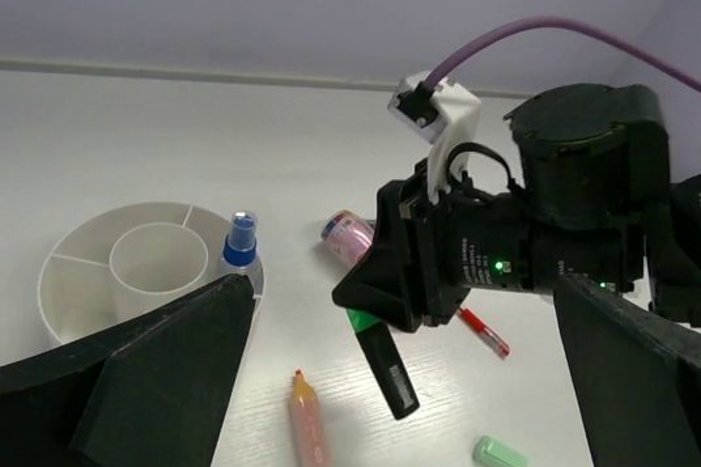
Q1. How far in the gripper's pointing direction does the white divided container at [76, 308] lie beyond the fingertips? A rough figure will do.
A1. Still 12cm.

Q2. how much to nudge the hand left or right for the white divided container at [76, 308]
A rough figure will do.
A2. Estimate: 26cm left.

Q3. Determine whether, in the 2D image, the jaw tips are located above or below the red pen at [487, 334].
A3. The jaw tips appear above the red pen at [487, 334] in the 2D image.

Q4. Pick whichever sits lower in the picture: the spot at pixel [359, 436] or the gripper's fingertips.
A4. The spot at pixel [359, 436] is lower in the picture.

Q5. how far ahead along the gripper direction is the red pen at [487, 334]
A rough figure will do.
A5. 17cm more.

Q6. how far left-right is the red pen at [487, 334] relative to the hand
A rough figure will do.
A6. Looks like 8cm right.

